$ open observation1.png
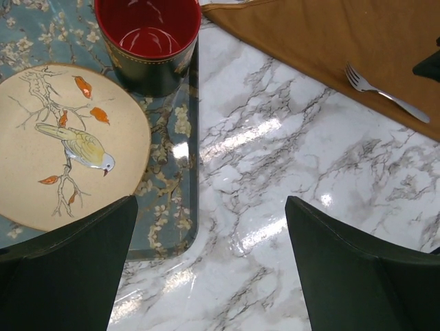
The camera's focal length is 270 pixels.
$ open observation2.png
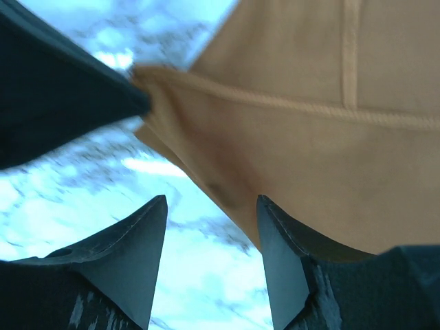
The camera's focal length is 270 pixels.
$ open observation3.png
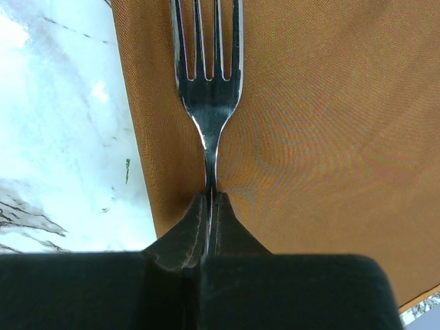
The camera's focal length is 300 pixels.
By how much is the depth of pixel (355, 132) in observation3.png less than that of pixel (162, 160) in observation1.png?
8.6 inches
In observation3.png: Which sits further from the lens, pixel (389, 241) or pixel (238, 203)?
pixel (389, 241)
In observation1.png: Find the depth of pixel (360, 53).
around 17.9 inches
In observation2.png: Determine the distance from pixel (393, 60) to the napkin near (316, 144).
around 2.8 inches
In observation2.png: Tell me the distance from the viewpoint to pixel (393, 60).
around 6.7 inches
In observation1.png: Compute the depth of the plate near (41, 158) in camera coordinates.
around 12.9 inches
